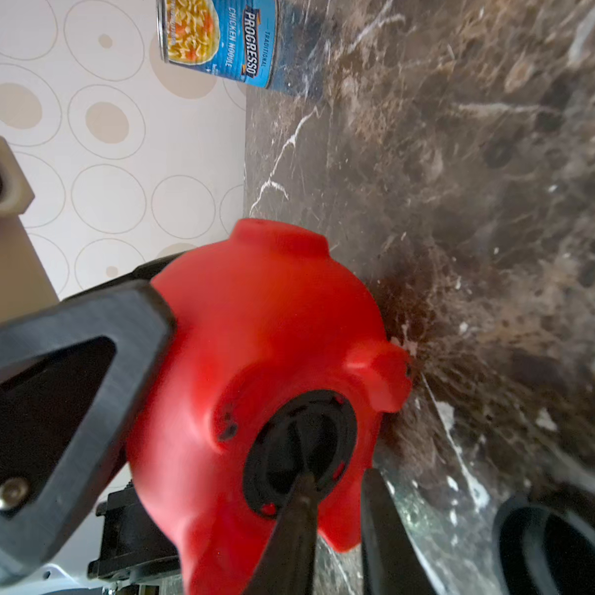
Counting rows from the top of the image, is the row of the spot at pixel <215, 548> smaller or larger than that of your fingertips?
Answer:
The row number is larger for the spot at pixel <215, 548>.
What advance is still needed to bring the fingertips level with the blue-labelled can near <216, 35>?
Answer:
Around 34.4 centimetres forward.
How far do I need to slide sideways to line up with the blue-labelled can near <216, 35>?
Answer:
12.6 centimetres to the left, roughly.
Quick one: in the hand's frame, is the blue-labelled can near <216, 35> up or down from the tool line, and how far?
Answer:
Shift 15.7 centimetres up.
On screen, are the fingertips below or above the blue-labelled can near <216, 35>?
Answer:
The fingertips appear below the blue-labelled can near <216, 35> in the photo.
